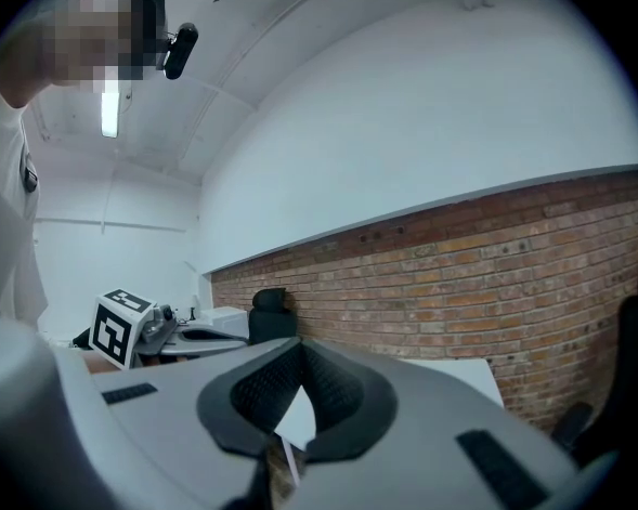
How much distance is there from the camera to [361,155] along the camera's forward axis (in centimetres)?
72.7

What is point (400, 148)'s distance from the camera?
622 mm

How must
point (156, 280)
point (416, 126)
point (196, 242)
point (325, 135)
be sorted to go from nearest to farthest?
point (416, 126) < point (325, 135) < point (156, 280) < point (196, 242)

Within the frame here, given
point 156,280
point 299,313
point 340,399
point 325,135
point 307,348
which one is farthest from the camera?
point 156,280

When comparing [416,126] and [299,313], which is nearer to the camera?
[416,126]

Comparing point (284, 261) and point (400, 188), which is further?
point (284, 261)

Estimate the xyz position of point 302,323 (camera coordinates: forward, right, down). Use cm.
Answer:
(106.6, -10.9, 47.1)

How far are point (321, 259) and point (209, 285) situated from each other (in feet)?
6.54

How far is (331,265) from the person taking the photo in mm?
964

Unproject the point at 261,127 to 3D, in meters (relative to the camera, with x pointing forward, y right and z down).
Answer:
(1.263, -0.518, -1.213)

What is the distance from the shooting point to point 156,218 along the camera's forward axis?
1655 mm

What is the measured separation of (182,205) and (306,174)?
7.568 feet

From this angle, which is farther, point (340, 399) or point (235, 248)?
point (235, 248)

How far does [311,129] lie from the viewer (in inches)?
35.90

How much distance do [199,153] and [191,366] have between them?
9.069 feet

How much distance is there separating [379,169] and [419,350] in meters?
0.86

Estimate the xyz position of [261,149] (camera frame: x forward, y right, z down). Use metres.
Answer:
(1.221, -0.478, -0.910)

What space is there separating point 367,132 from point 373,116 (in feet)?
0.35

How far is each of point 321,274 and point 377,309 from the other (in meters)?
0.39

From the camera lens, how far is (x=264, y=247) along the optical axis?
3.650 ft

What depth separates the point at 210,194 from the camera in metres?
1.90

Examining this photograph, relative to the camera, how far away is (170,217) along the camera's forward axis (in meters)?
1.83

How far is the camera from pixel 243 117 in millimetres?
1448
